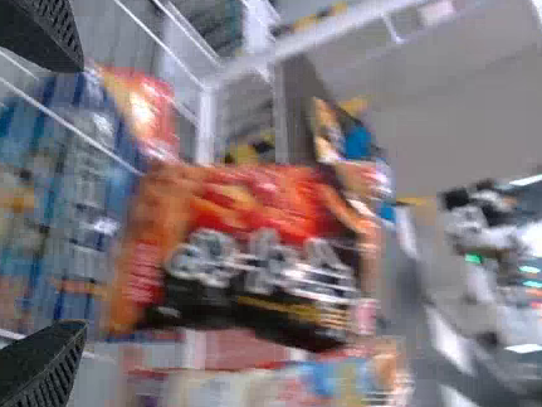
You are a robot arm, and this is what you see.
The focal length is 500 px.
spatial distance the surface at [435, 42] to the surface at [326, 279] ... 1.74 m
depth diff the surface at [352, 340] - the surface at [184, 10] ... -2.19 m
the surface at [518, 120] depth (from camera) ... 2.07 m
